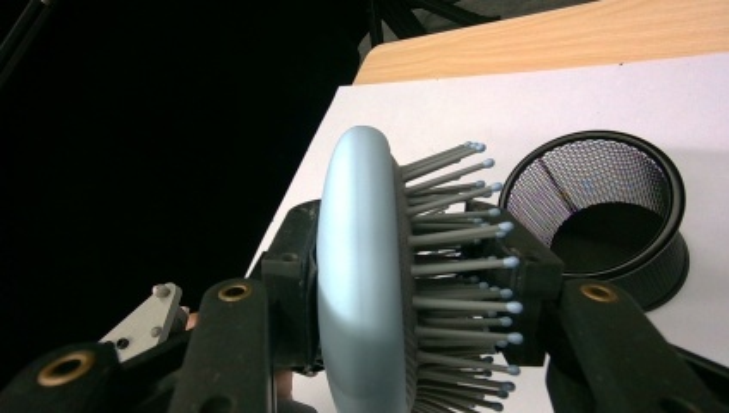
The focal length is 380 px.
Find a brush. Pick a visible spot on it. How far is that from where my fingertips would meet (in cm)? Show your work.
Where the fingertips would meet: pixel (393, 227), depth ≈ 11.2 cm
Brush: pixel (416, 317), depth ≈ 8.2 cm
Ahead = object depth - fingertip depth = 8.2 - 11.2 = -3.0 cm
Right of the fingertips ≈ 0.3 cm
Down from the fingertips ≈ 1.8 cm
Straight-line distance = √(ahead² + right² + down²) = √((-3.0)² + 0.3² + 1.8²) = 3.5 cm
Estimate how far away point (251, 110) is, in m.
1.218
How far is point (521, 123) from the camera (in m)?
0.363
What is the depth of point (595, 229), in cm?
27.6
